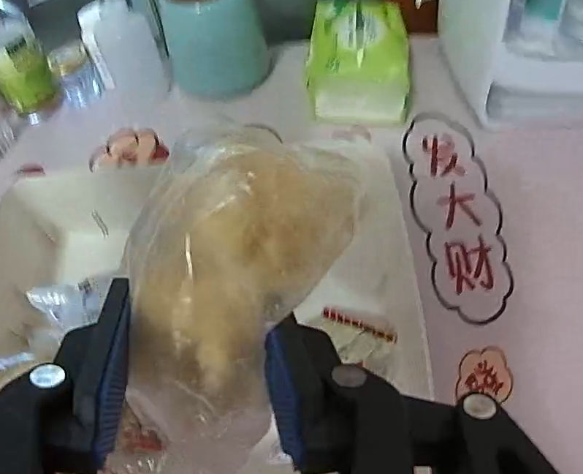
From the lens, point x=71, y=38 is about 489 millimeters away.
The picture puts point x=549, y=165 at a depth of 408 millimeters.
Point x=553, y=196 has a depth from the camera of 391 millimeters.
The estimated depth of the white tray at x=17, y=212 from the camera is 335 millimeters.
Between point x=295, y=88 and point x=253, y=290, the more distant from the lens is point x=295, y=88.
Point x=540, y=222 has a depth from the camera of 379 millimeters.
